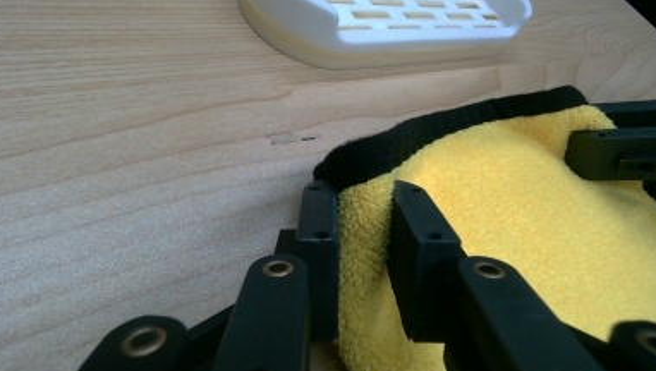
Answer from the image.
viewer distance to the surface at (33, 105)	100 millimeters
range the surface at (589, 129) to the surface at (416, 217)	133 millimeters
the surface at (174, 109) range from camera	117 millimeters
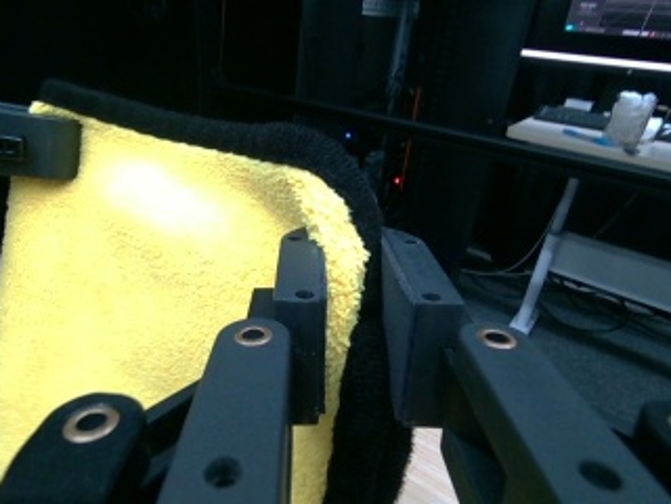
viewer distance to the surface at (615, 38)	1168 millimeters
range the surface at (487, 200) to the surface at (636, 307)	690 millimeters
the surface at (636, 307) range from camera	1808 millimeters
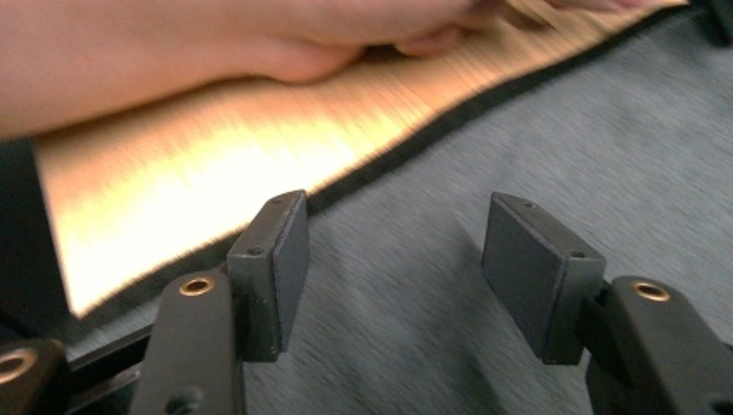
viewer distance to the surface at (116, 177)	125 millimeters
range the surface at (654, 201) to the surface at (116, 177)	178 millimeters
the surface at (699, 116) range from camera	139 millimeters
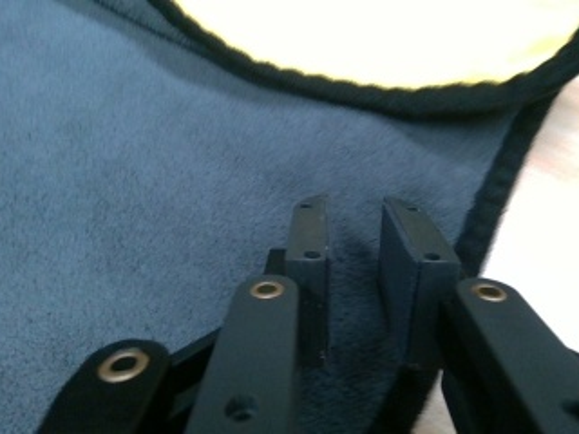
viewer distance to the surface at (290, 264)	74 millimeters
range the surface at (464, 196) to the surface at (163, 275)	84 millimeters
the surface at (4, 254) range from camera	113 millimeters
